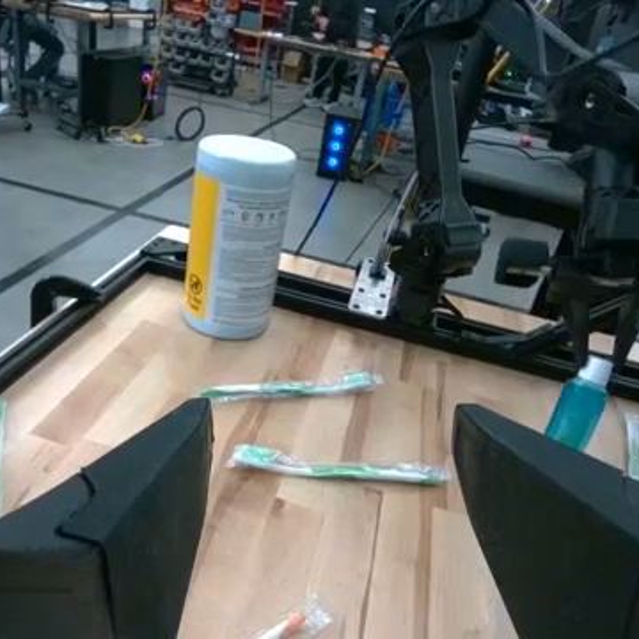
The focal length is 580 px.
Q1. Give the lateral move that would center the gripper on the bottle seen at <579, 409>.
1. right: 232 millimeters
2. left: 232 millimeters
A1. 1

Q2. Quick check: fingertips to the bottle seen at <579, 409>, along the approach axis, how far?
1. 322 millimeters
2. 595 millimeters
A2. 1

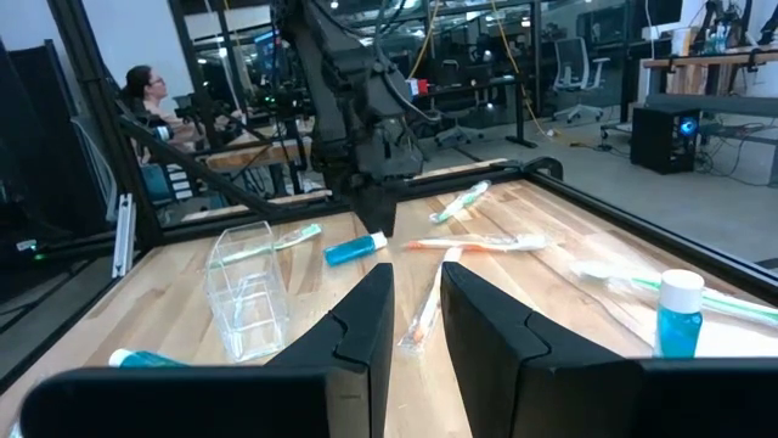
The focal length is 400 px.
Q3. Give the lateral move that would center the gripper on the white cap seen at <682, 286>.
1. left: 171 millimeters
2. right: 171 millimeters
A3. 2

Q4. Quick check: fingertips to the white cap seen at <682, 286>, along the approach axis, how far?
1. 54 millimeters
2. 117 millimeters
3. 79 millimeters
4. 172 millimeters
A4. 2

